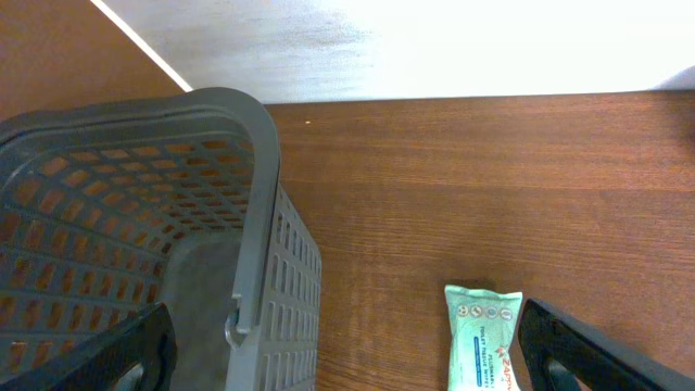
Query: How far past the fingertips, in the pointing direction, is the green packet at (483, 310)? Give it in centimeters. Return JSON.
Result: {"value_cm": 22.9}
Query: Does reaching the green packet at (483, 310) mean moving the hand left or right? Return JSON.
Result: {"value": "right"}
